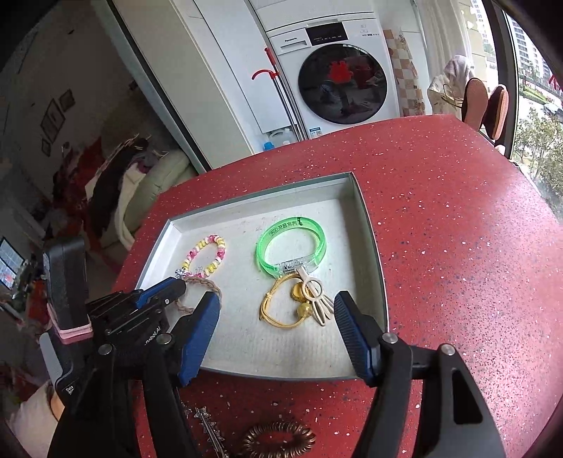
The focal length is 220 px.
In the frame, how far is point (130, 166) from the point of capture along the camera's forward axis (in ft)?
3.122

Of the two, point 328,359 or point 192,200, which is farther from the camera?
point 192,200

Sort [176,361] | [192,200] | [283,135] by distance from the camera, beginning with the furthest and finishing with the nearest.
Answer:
[283,135], [192,200], [176,361]

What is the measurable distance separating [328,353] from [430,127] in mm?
426

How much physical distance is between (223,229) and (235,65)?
1.135 m

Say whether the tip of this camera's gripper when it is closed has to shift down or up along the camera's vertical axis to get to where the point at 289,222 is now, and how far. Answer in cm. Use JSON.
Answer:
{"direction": "up", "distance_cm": 5.8}

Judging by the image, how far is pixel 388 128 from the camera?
0.336 meters

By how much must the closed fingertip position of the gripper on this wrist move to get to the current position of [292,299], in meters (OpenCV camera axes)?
(0.015, 0.019, 0.069)

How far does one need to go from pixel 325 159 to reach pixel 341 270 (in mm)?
212

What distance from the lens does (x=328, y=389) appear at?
0.138 m

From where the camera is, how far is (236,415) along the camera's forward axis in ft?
0.471

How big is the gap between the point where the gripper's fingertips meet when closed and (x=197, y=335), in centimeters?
5.8

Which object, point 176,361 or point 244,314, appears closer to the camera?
point 176,361

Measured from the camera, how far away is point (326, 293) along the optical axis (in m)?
0.190

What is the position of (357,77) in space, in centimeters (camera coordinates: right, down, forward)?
(43.9, -87.1, 85.0)

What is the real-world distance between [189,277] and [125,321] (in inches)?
4.70

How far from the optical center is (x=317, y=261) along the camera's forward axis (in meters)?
0.207

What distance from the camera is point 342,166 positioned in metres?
0.307

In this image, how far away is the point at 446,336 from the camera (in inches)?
4.82

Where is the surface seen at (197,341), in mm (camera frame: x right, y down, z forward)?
(-33, 43, 82)

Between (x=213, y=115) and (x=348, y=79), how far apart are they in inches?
28.86

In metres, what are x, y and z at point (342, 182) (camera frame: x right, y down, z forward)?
(0.080, -0.069, 0.243)

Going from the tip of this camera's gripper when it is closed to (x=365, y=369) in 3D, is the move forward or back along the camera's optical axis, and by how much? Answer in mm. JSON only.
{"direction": "back", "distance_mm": 64}

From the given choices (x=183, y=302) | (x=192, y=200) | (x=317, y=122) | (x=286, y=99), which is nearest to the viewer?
(x=183, y=302)

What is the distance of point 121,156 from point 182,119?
0.443 metres

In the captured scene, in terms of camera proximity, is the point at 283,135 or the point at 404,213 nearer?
the point at 404,213

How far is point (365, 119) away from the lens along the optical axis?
1.041 metres
